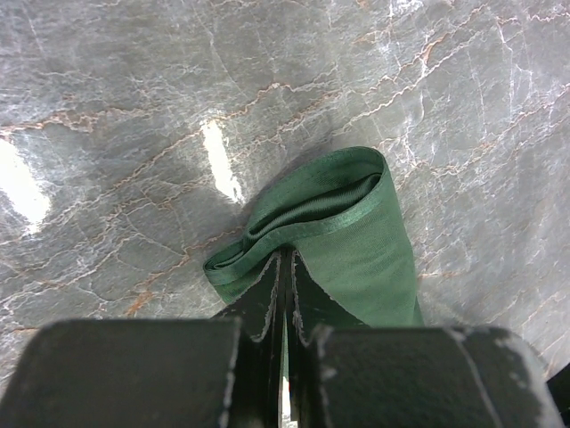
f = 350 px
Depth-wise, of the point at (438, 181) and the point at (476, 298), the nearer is the point at (438, 181).
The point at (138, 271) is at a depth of 13.2 cm.
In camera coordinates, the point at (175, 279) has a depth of 14.0 cm.
